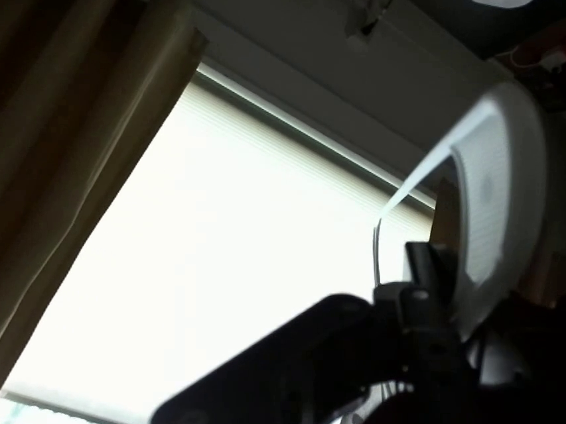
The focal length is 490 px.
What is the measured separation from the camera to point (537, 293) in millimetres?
1660

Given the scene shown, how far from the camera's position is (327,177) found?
161.3 cm

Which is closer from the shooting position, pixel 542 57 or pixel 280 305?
pixel 280 305

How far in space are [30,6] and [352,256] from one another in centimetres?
108.9

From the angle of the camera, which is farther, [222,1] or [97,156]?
[222,1]

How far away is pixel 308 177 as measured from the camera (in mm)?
1587

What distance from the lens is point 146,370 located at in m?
1.366

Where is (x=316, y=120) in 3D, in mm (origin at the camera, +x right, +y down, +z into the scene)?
(114, -303, 1606)

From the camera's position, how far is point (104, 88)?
106.7 cm

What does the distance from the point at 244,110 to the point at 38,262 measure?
76.7 cm

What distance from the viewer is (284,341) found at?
0.346 ft

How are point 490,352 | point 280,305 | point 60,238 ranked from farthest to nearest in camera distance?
point 280,305 → point 60,238 → point 490,352

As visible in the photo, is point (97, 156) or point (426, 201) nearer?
point (97, 156)

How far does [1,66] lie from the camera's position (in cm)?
103.1

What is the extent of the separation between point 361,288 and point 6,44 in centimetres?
115.2

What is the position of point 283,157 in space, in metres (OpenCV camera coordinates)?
(0.005, -0.174, 1.555)

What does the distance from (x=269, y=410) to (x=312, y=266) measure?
1.482 m

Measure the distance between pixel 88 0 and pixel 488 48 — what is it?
39.32 inches

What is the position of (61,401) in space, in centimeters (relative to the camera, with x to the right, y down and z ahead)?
(-55.2, 47.8, 129.3)

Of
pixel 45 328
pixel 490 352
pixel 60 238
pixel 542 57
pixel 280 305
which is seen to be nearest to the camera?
pixel 490 352

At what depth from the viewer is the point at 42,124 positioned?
3.292ft

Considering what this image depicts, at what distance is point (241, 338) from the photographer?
1.458 m

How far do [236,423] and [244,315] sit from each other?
55.61 inches
